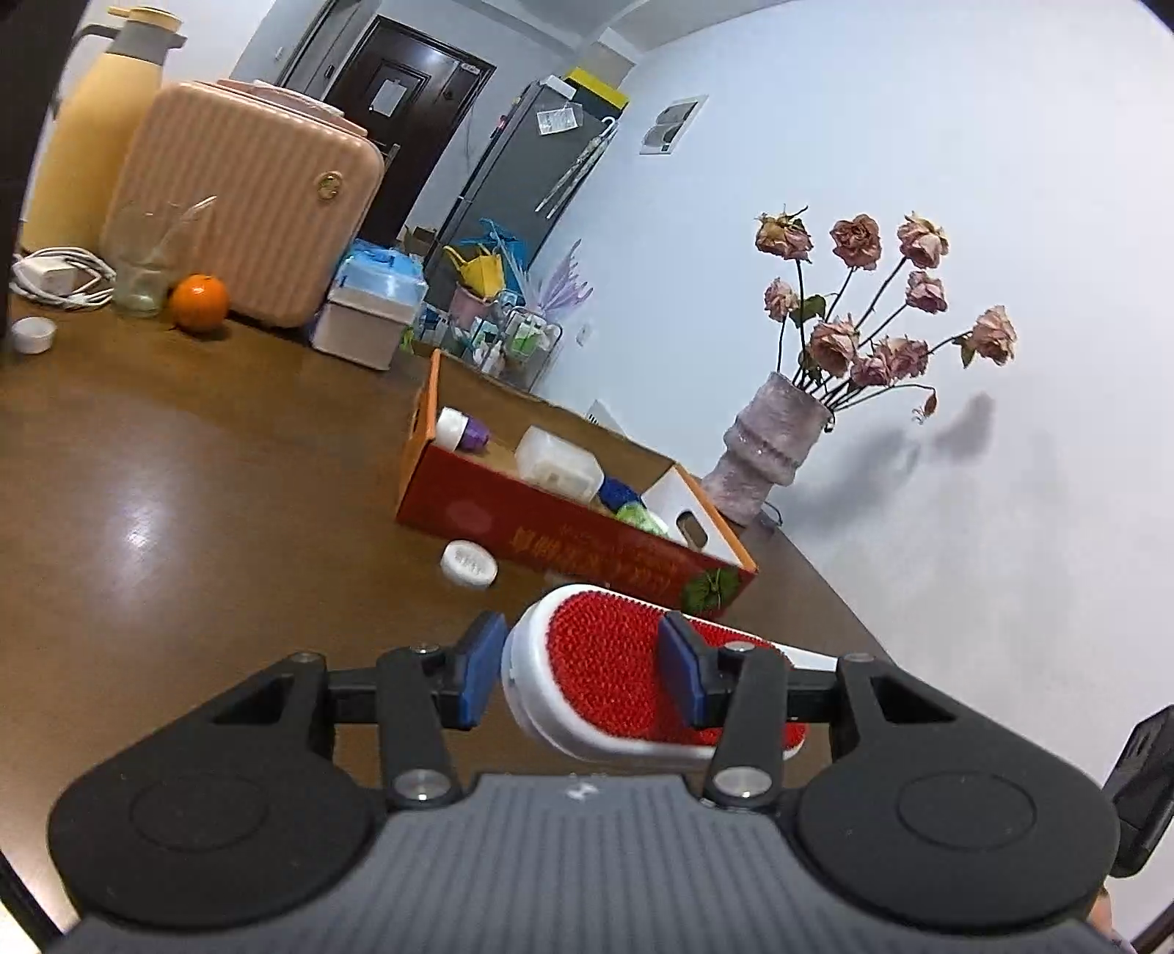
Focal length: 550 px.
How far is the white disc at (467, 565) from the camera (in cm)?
39.2
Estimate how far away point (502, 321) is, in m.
2.173
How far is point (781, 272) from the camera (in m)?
1.255
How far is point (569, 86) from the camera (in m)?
2.505
